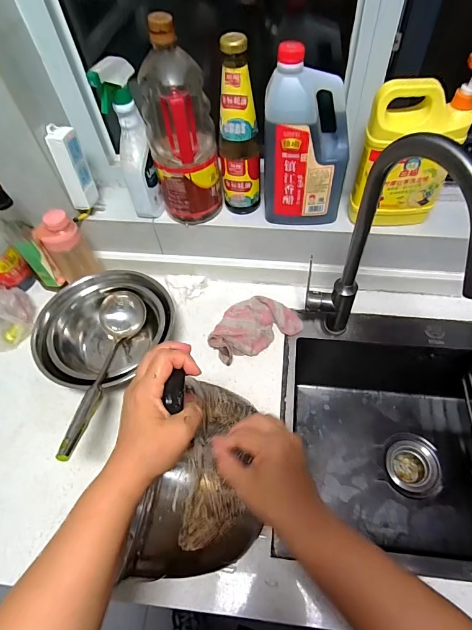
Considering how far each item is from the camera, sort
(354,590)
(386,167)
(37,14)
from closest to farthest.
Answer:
(354,590), (386,167), (37,14)

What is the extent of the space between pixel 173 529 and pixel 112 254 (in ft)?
1.905

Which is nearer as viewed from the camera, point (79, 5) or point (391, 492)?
point (391, 492)

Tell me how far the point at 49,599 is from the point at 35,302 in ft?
2.199

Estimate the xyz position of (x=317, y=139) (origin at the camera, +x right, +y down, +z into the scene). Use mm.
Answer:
(125, -265, 556)

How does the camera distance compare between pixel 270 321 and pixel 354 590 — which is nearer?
pixel 354 590

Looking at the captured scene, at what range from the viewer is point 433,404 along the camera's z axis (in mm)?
891

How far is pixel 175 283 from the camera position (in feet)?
2.479

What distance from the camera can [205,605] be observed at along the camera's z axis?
0.456 metres

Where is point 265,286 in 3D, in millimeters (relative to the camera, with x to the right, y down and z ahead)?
(64, -59, 769)

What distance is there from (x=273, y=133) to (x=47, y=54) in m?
0.382

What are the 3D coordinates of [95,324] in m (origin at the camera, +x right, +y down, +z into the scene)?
(-0.275, 0.021, 0.710)

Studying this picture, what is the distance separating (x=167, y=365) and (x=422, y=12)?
2.106 ft

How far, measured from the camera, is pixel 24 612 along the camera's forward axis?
0.237m

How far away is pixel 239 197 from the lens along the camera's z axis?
0.675m

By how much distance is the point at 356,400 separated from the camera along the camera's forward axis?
0.819 m

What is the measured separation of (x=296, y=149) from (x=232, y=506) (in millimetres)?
507

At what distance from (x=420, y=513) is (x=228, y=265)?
0.644 m

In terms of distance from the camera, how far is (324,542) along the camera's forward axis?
27.8 cm

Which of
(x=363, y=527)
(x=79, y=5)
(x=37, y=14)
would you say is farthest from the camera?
(x=79, y=5)

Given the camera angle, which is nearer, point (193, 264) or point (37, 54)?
point (37, 54)

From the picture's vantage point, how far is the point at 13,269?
751 millimetres

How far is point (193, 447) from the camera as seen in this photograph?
1.148 feet
